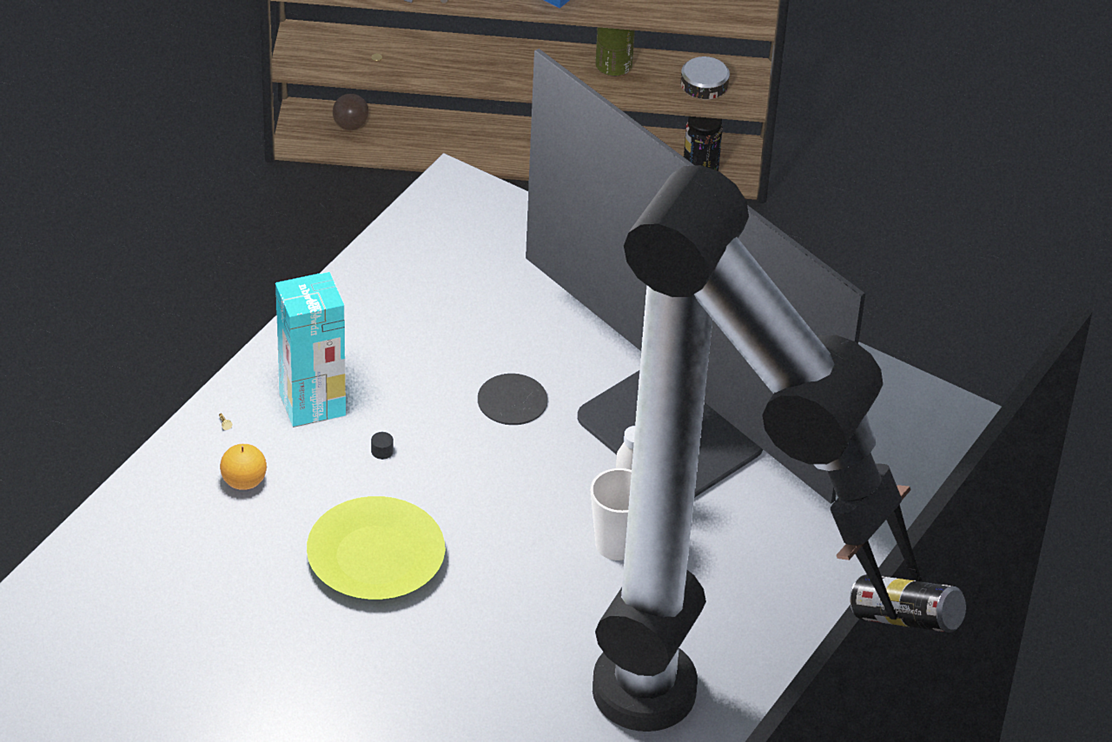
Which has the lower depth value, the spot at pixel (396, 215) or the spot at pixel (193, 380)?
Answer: the spot at pixel (396, 215)
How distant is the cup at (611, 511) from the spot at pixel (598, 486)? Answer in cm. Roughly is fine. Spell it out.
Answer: six centimetres
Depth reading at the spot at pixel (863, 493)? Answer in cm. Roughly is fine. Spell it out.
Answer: three hundred fifty-nine centimetres
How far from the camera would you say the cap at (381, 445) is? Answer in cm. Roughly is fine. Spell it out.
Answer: four hundred twenty-nine centimetres
